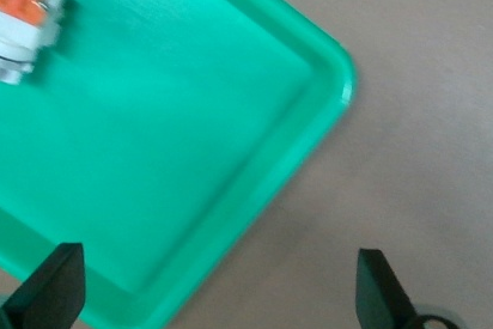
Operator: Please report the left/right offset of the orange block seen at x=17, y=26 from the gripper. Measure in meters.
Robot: 0.123 left
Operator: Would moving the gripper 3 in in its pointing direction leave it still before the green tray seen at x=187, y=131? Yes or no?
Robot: yes
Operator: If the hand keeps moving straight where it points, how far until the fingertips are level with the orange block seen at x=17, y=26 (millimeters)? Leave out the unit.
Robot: 108
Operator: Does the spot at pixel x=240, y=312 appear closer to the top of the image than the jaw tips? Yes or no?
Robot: no
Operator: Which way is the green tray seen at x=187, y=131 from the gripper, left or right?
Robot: left
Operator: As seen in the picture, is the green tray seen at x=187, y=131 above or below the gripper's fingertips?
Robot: above
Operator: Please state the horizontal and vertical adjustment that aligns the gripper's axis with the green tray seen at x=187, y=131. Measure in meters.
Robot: 0.031 left, 0.029 up
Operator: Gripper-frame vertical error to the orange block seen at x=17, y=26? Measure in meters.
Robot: 0.095 up
